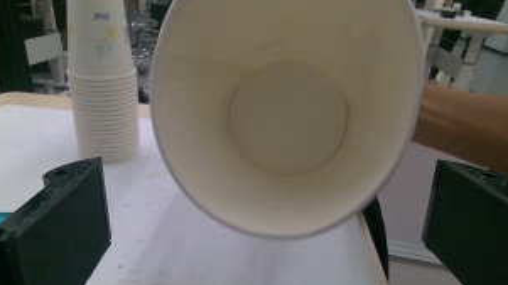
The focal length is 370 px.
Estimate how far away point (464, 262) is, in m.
0.083
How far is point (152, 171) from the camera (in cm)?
41.6
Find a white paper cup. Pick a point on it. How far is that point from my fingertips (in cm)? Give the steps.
Where the fingertips would meet: at (264, 196), depth ≈ 11.4 cm
White paper cup: at (100, 58), depth ≈ 36.9 cm
Ahead = object depth - fingertip depth = 36.9 - 11.4 = 25.5 cm
Right of the fingertips ≈ -14.4 cm
Down from the fingertips ≈ -12.3 cm
Total distance = √(ahead² + right² + down²) = √(25.5² + (-14.4)² + (-12.3)²) = 31.8 cm
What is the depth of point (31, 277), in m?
0.066
